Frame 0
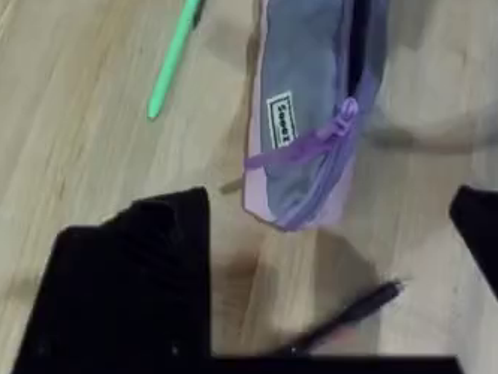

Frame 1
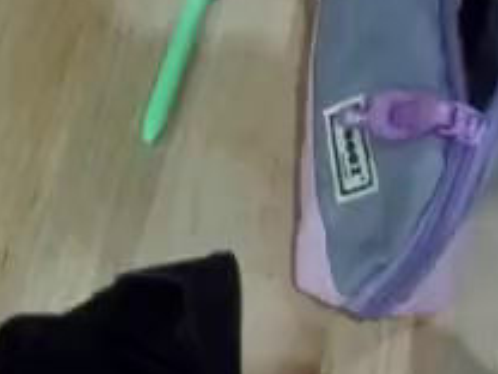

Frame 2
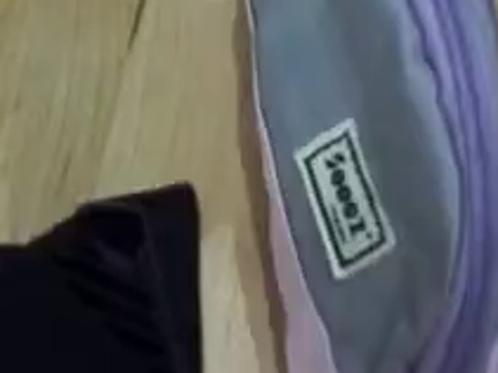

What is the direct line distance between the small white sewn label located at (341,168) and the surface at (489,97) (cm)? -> 4.7 cm
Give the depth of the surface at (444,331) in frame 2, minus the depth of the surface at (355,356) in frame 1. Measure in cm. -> -17.4 cm
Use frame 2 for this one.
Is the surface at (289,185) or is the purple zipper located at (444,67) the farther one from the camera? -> the surface at (289,185)
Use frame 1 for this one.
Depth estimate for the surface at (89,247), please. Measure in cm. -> 38.4 cm
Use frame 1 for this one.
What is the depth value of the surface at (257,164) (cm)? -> 40.0 cm
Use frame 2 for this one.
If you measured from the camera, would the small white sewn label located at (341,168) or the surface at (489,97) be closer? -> the surface at (489,97)
